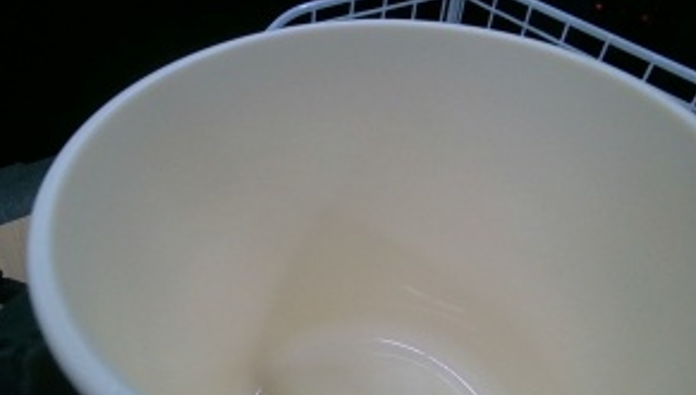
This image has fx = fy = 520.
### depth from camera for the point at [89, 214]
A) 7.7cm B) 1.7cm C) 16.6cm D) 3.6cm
A) 7.7cm

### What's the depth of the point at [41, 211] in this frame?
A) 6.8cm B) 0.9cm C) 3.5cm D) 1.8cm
A) 6.8cm

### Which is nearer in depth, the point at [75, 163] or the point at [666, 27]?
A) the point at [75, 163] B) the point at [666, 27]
A) the point at [75, 163]

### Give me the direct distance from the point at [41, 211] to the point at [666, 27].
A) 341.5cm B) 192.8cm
B) 192.8cm

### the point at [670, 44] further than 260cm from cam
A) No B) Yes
A) No

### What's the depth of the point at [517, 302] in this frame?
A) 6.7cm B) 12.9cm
B) 12.9cm

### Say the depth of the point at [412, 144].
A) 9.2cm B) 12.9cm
B) 12.9cm

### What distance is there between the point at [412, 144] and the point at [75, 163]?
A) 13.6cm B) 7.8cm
B) 7.8cm

